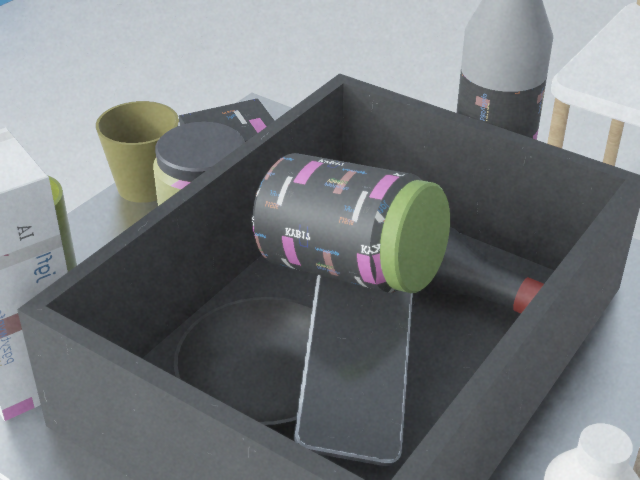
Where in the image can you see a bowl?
(249, 357)

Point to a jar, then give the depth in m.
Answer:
[352, 222], 0.718 m

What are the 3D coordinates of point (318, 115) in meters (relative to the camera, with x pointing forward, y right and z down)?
(0.919, -0.001, -0.113)

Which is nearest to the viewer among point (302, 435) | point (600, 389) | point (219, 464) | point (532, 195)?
point (219, 464)

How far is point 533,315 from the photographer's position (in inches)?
27.12

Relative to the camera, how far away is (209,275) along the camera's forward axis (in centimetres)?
86.0

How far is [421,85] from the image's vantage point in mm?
2652

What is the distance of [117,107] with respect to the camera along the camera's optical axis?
98.8 centimetres

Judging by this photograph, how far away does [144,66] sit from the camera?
2727mm

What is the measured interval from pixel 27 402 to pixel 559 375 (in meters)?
0.418

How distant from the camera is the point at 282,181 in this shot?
0.758 m

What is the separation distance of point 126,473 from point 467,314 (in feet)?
1.034

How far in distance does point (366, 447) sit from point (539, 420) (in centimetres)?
14.8

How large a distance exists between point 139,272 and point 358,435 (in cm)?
20.9

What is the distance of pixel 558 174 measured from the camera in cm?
85.1

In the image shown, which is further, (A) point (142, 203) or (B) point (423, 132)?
(A) point (142, 203)

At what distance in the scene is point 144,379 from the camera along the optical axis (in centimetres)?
64.1

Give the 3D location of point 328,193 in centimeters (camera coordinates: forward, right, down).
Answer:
(73.5, 0.6, -3.4)

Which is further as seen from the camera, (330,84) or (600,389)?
(330,84)
